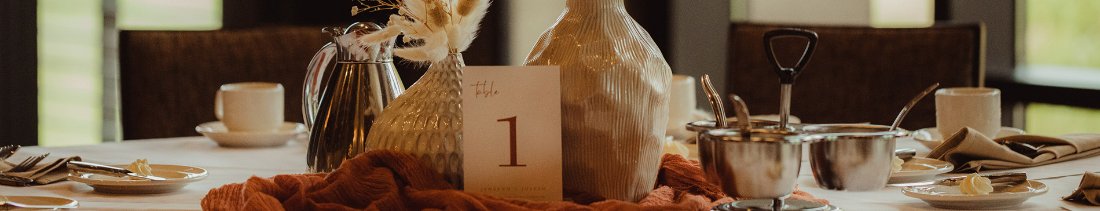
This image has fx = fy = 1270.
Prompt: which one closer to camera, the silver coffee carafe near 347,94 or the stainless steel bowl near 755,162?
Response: The stainless steel bowl.

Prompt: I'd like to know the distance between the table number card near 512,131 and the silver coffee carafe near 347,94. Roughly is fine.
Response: ~1 foot.

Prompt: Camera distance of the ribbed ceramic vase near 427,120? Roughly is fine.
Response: ~5 feet.

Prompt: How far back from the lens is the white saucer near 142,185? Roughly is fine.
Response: ~5 feet.

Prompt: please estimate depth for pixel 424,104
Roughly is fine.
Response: ~5 feet.

